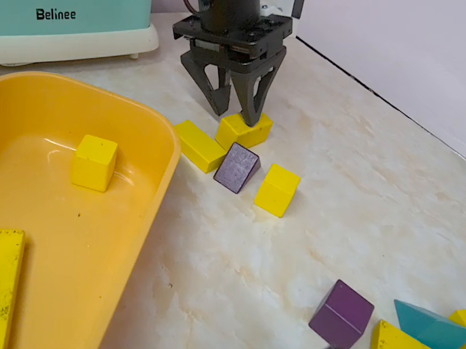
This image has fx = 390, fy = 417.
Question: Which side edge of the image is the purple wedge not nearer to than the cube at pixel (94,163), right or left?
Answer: Left

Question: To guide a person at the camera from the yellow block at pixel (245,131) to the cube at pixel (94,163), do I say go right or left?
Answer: Left

